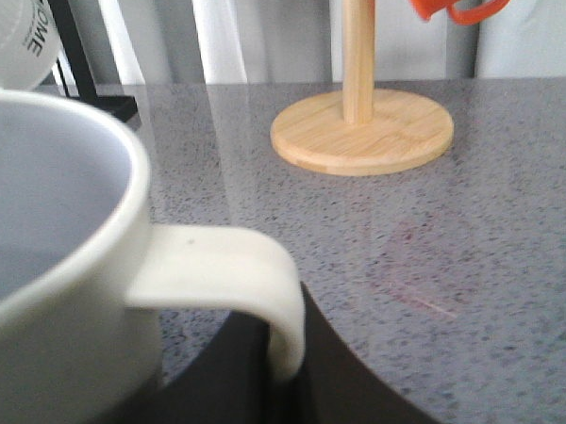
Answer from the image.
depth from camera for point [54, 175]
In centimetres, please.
Point [54, 175] sits about 10.3 cm away.
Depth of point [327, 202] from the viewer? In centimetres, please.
Roughly 27.7 cm from the viewpoint.
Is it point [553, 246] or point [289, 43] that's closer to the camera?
Point [553, 246] is closest.
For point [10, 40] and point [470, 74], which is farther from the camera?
Point [470, 74] is deeper.
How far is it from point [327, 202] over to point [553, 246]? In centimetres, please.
I'd say 11.6 cm.
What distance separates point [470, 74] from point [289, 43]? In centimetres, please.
17.8 cm
